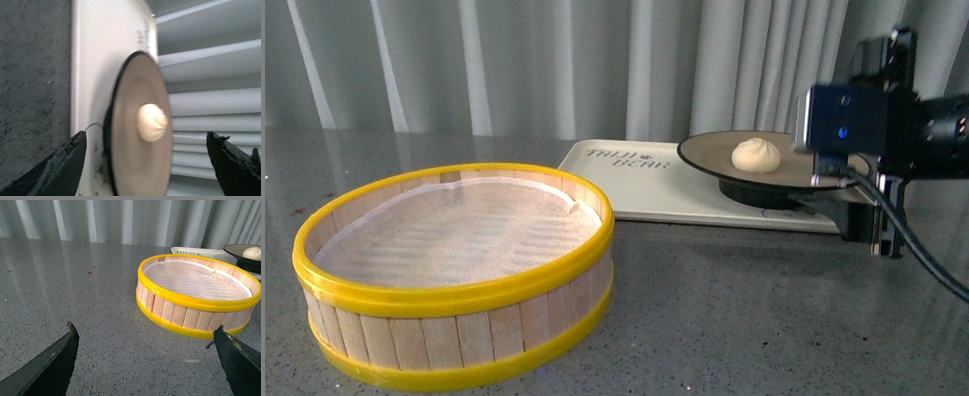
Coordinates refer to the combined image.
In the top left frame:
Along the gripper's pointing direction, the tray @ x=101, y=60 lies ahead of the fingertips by 142mm.
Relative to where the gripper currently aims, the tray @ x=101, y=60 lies 48mm to the left and 5mm up.
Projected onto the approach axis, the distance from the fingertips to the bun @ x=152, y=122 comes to 110mm.
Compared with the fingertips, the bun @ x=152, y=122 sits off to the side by 23mm to the right.
